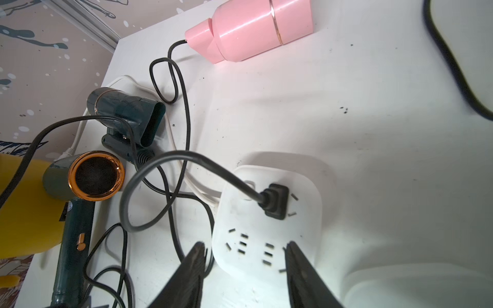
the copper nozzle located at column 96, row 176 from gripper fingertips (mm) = 311
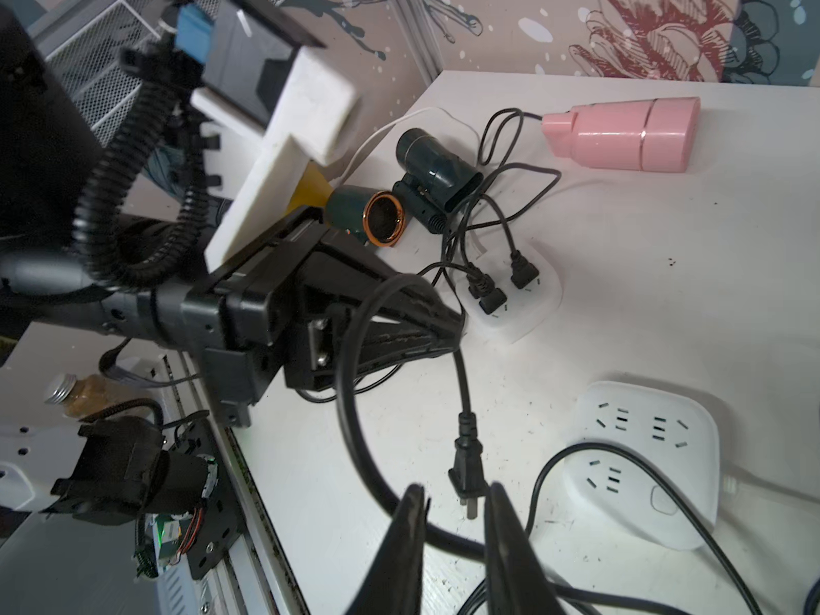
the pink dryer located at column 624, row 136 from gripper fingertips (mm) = 394
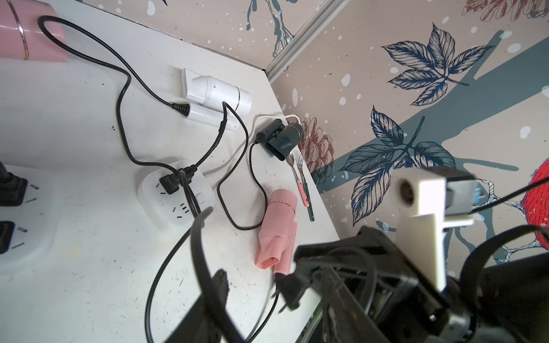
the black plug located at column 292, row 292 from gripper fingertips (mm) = 90
